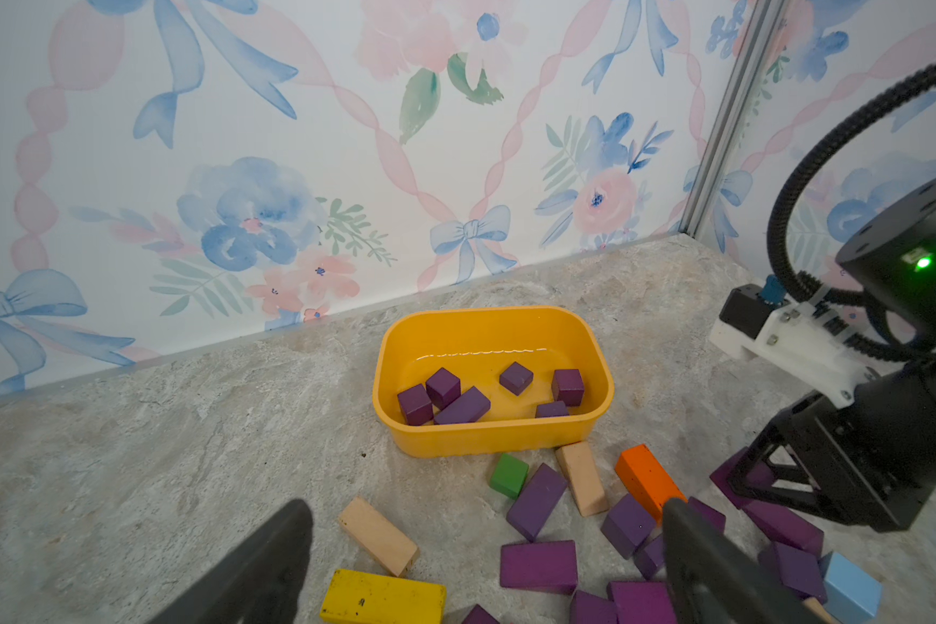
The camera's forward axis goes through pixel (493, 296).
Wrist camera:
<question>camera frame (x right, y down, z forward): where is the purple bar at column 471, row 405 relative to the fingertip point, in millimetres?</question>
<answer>-18, 51, 299</answer>
